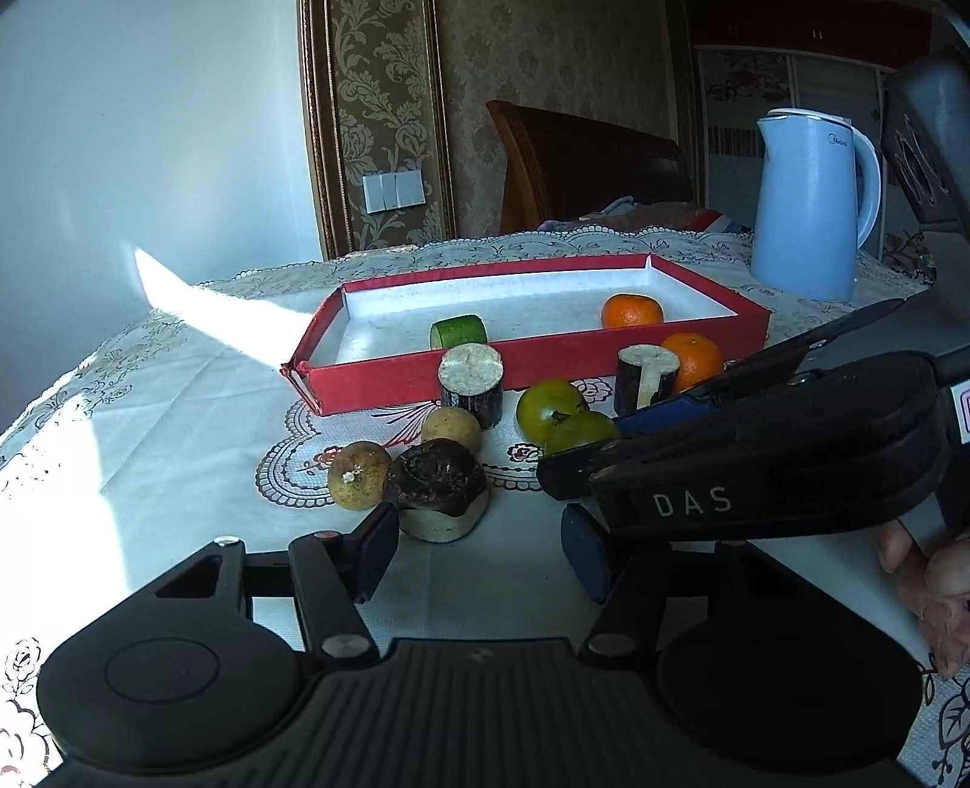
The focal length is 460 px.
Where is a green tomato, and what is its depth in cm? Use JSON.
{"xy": [547, 403], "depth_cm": 20.7}
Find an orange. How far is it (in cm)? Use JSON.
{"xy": [624, 310], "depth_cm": 29.5}
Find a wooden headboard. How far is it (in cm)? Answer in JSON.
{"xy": [570, 165], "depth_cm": 138.6}
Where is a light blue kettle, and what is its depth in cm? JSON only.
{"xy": [813, 225], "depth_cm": 38.9}
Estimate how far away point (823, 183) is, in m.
0.36
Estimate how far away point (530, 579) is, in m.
0.15
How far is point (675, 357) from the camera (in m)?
0.23
